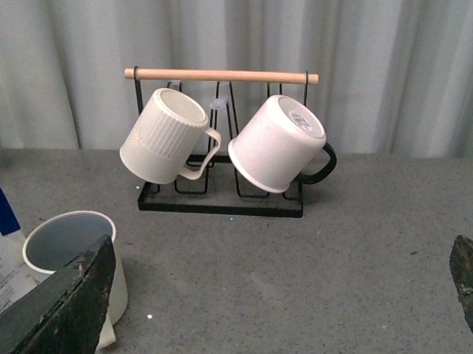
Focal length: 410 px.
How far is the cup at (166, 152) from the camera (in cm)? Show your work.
Physical size ≈ 11.6 cm
Edges: (148, 181), (197, 103)
Size in the image = √((197 - 148)² + (181 - 103)²) = 92 px
Depth = focal length · physical size / size in the image = 410 · 11.6 / 92 = 51.7 cm
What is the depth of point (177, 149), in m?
0.496
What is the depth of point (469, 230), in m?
0.528
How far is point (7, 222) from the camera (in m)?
0.314
